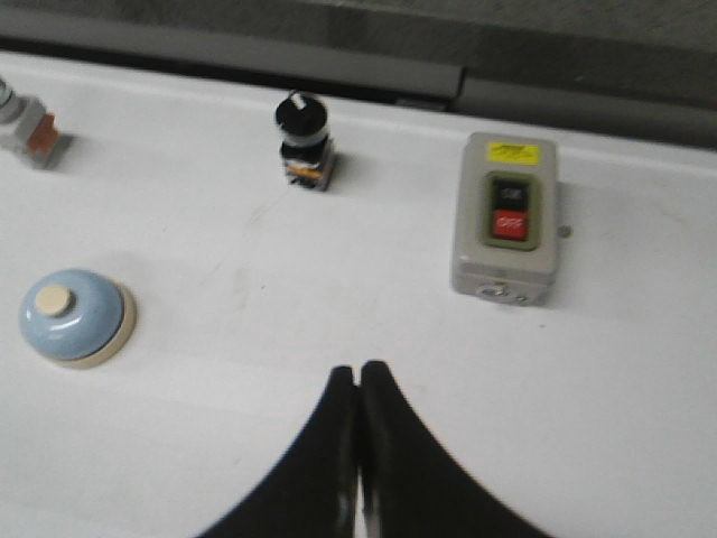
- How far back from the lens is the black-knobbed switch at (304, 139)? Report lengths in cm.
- 32.0 cm
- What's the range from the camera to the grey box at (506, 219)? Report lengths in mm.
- 309 mm
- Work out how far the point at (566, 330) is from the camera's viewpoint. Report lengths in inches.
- 12.8 in
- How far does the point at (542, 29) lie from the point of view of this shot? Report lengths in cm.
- 31.2 cm
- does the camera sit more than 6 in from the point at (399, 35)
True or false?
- true
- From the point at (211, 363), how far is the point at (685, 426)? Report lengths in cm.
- 26.7 cm
